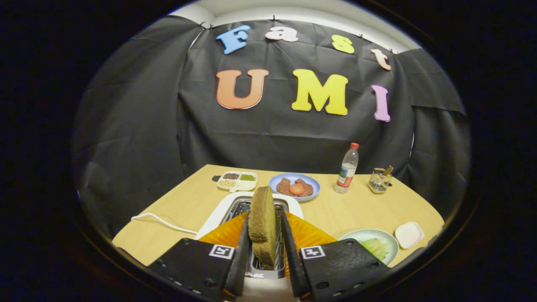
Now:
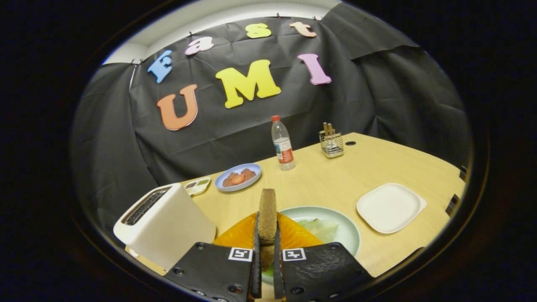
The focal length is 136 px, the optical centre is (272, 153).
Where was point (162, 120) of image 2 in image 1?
[217, 93]
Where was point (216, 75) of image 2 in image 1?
[294, 72]
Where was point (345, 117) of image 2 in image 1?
[384, 157]
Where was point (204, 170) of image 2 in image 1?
[242, 162]
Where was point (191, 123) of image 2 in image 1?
[249, 108]
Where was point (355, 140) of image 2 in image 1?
[391, 183]
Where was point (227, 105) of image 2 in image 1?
[294, 105]
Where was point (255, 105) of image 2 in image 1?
[319, 117]
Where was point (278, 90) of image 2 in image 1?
[345, 112]
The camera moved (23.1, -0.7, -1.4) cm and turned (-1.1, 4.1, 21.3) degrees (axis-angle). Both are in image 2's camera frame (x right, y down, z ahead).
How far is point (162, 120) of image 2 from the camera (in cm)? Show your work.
Match in image 1: (217, 93)
Lens distortion: too large to triangulate
Depth by eye ≈ 66.1 cm
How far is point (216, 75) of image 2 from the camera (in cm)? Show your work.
Match in image 1: (294, 72)
Lens distortion: too large to triangulate
Depth by eye ≈ 67.3 cm
